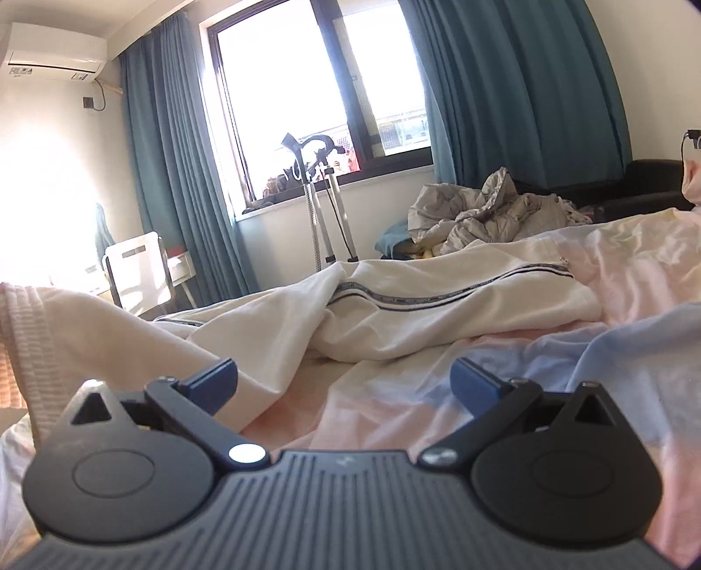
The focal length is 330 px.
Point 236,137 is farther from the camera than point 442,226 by 69cm.
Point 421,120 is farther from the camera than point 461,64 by 35cm.
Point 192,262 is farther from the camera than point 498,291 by 150cm.
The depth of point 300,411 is 34cm.
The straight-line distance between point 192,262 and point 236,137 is 86cm.
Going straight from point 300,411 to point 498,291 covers 30cm.
